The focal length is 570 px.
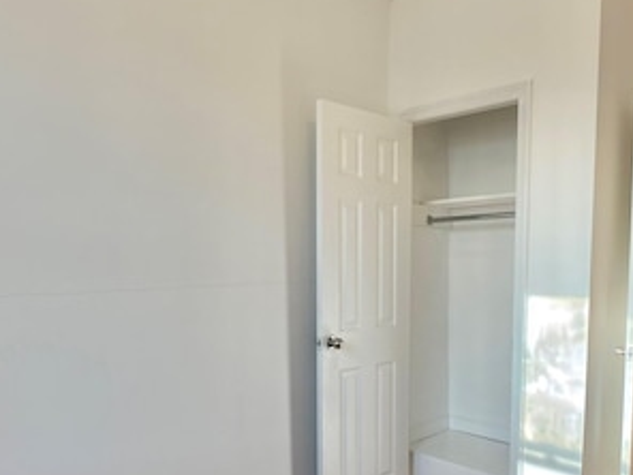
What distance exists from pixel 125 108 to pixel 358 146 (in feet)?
3.44

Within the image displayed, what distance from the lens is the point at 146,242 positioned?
2059mm

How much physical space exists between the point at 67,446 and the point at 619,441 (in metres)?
2.30

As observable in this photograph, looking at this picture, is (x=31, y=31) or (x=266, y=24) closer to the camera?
(x=31, y=31)

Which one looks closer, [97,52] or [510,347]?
[97,52]

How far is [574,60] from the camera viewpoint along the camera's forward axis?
7.73 ft

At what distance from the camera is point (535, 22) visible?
8.15 feet

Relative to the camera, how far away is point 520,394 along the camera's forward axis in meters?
2.42

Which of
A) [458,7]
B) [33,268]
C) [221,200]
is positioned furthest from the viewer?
[458,7]

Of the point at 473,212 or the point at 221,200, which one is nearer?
the point at 221,200

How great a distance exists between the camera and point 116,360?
195 cm

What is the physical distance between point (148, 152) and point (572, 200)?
1657 mm

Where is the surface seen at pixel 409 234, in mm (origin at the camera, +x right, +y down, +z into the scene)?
(473, 1, 2885)

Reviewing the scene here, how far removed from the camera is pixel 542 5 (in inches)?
97.2

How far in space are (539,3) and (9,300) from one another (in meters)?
2.30

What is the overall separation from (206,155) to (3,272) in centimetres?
84

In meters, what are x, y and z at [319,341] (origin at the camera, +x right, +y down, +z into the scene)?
(0.02, 0.47, 2.47)

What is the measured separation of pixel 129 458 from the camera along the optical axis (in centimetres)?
196

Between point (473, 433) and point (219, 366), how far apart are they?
1832 mm

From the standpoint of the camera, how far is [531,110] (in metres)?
2.47

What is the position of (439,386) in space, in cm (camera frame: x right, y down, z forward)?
(76, 93, 339)

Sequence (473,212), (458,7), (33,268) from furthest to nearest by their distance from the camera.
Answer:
(473,212), (458,7), (33,268)

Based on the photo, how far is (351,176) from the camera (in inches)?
103
